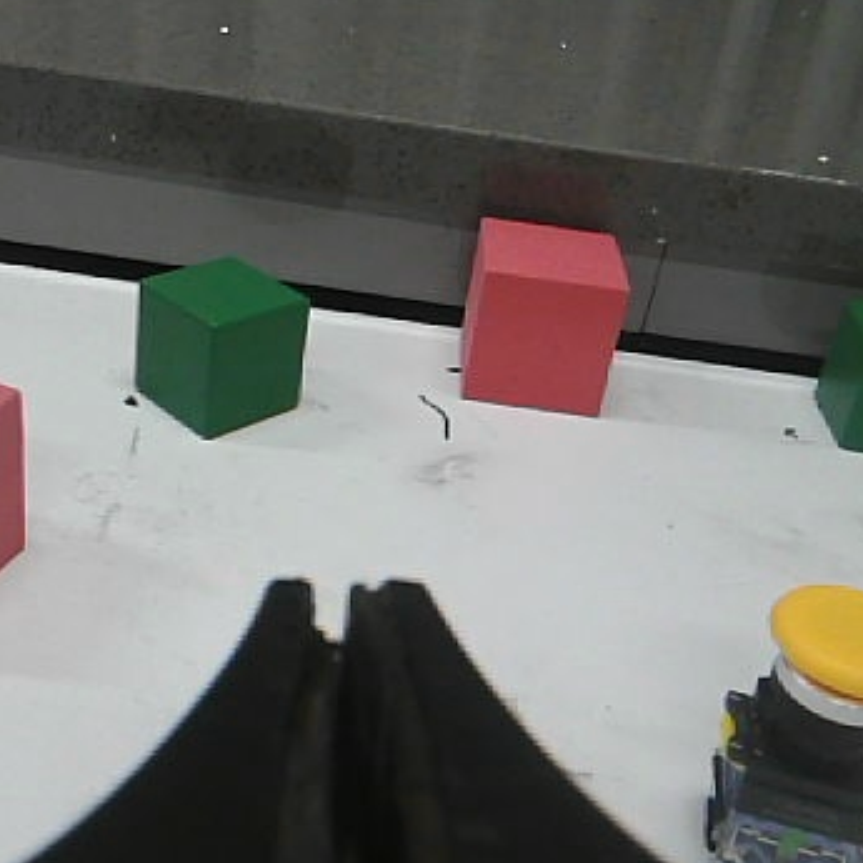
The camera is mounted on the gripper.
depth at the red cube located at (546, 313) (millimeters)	492
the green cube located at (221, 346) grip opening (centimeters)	6.5
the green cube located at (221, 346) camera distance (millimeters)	445
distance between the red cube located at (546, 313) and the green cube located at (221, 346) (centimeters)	13.4
